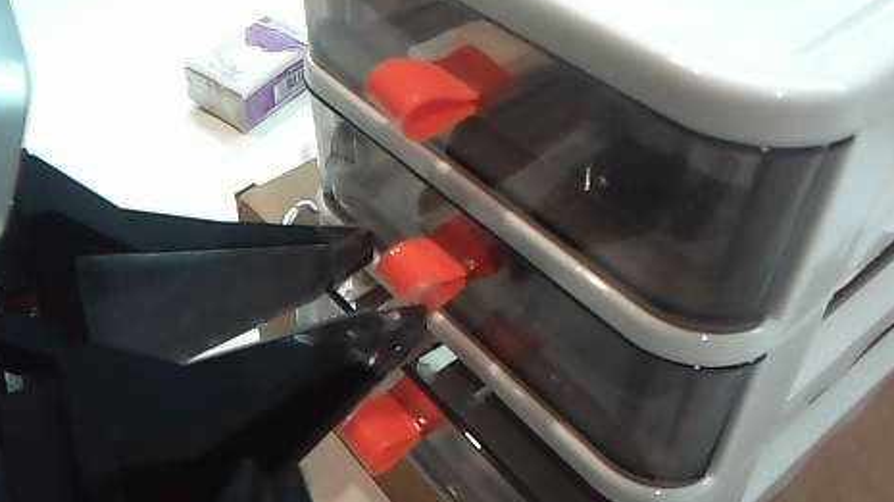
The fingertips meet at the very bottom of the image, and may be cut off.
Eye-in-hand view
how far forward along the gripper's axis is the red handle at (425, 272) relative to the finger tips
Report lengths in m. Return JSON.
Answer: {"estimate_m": 0.095}
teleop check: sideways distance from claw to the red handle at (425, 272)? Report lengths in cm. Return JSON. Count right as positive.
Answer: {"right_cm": 2.3}
